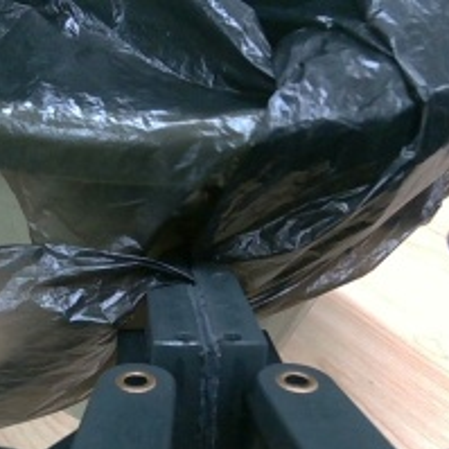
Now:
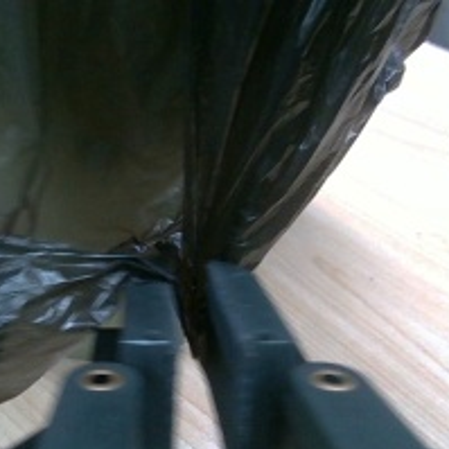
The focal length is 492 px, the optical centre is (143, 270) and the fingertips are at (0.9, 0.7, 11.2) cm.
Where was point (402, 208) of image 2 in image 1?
[401, 310]
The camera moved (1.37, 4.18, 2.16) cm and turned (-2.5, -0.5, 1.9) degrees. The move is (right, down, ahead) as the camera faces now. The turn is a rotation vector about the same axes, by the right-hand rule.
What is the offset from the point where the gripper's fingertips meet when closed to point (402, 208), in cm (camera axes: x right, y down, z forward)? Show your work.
Same point in image 1: (401, 310)
Lens distortion: small
Corrected for the turn = (401, 310) rotated by (2.5, 0.5, -1.9) degrees = (407, 280)
Disparity in y = 280 − 208 = 72 px
Pixels from centre = 280 − 270 = 10 px
Depth = (focal length × move down − pixels from centre × move ahead) ÷ disparity = (492 × 4.18 − 10 × 2.16) ÷ 72 = (2056.56 − 21.6) ÷ 72 = 2034.96 ÷ 72 = 28.3 cm
Right of the camera = (x − centre x) × depth ÷ focal length = (402 − 143) × 28.3 ÷ 492 = 14.9 cm
Down from the camera = (y − centre y) × depth ÷ focal length = (208 − 270) × 28.3 ÷ 492 = -3.6 cm
From the fingertips = (right, down, depth) − fingertips = (14.9, -3.6, 28.3) − (0.9, 0.7, 11.2) = (14.0, -4.3, 17.1) cm
Would the fingertips close on that exact spot? no
